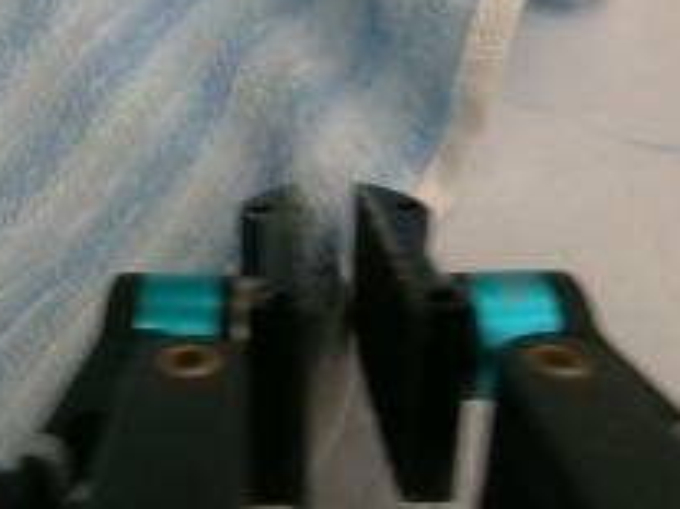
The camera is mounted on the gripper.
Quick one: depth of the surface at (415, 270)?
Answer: around 8.0 centimeters
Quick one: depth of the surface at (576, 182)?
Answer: around 13.3 centimeters
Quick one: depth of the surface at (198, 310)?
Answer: around 7.6 centimeters
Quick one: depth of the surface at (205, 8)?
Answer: around 11.7 centimeters
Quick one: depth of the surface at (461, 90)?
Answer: around 10.3 centimeters
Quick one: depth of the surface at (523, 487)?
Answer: around 6.4 centimeters
